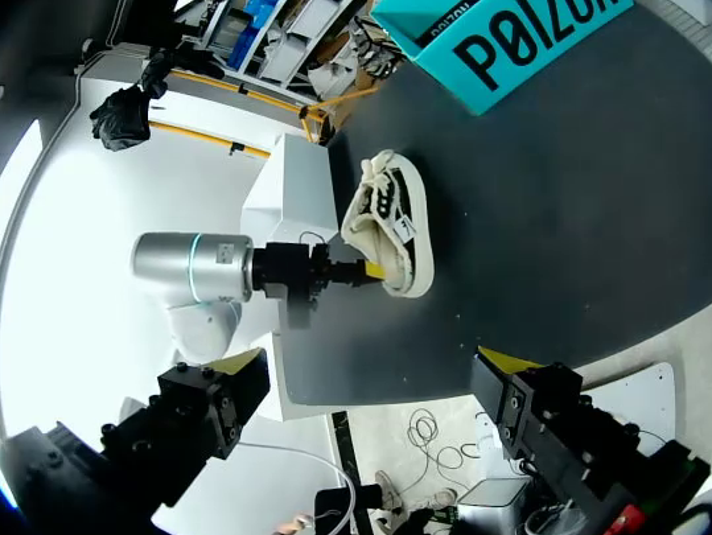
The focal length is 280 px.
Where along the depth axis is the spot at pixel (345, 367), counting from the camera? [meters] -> approximately 0.562 meters
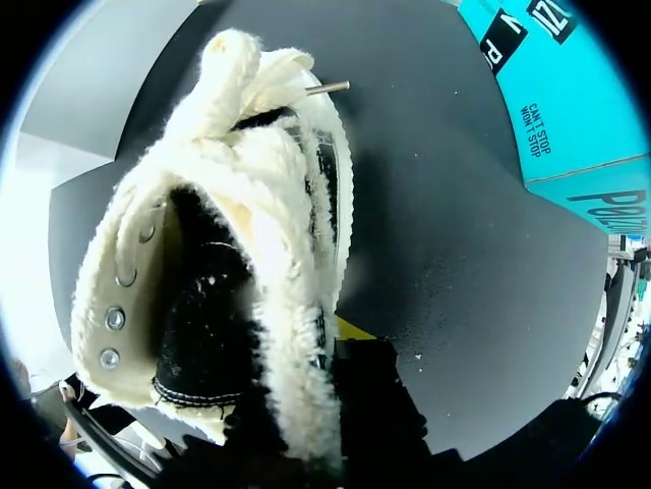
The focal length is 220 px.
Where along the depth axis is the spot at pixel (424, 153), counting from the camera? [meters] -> approximately 0.123 meters
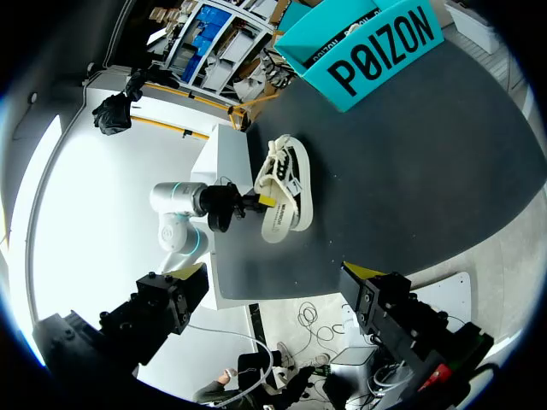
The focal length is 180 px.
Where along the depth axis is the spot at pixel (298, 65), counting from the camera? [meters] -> approximately 0.396 meters
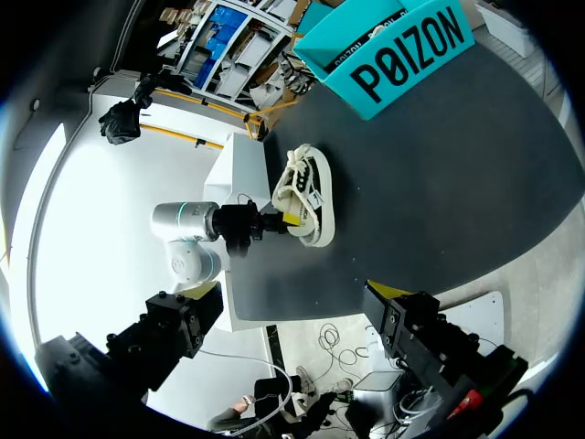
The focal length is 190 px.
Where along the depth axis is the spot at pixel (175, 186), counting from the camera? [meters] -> approximately 1.616 meters
